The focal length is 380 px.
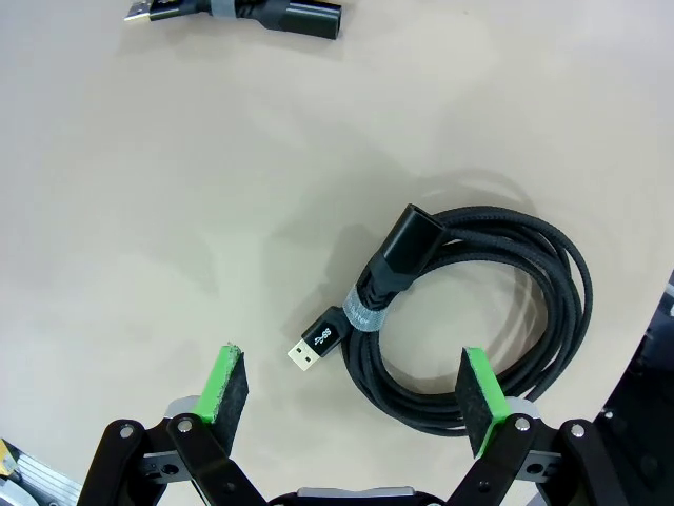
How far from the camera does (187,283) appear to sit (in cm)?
17.8

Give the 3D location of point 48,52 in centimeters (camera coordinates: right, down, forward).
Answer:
(-15.3, -11.0, 13.6)

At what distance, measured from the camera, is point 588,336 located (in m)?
0.191

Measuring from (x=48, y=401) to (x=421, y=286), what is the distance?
0.269 m

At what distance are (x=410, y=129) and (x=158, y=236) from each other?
0.416 feet

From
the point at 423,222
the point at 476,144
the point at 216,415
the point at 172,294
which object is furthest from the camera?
the point at 172,294

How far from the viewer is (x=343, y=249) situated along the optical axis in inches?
6.81

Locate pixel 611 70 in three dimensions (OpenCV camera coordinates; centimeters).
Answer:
(14.1, -9.9, 14.3)

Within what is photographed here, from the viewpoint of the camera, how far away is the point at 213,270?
0.176 meters

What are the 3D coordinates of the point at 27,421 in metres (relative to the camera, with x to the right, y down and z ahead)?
(-0.256, 0.131, 0.217)

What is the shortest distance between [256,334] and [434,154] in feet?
0.398

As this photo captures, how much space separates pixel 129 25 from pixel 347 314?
0.562ft

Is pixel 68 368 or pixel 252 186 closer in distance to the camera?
pixel 252 186

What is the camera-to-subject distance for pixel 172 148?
157 millimetres

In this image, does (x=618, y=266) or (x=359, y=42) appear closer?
(x=359, y=42)

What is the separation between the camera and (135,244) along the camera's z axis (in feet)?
0.560

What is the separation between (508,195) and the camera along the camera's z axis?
16.5cm

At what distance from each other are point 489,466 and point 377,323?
0.289 feet

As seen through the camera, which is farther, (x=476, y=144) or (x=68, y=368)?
(x=68, y=368)

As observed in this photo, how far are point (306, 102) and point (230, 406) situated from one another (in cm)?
12.2

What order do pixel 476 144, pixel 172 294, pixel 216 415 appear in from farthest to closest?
pixel 172 294 → pixel 476 144 → pixel 216 415

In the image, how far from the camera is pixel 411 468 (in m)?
0.221

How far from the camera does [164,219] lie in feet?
0.548
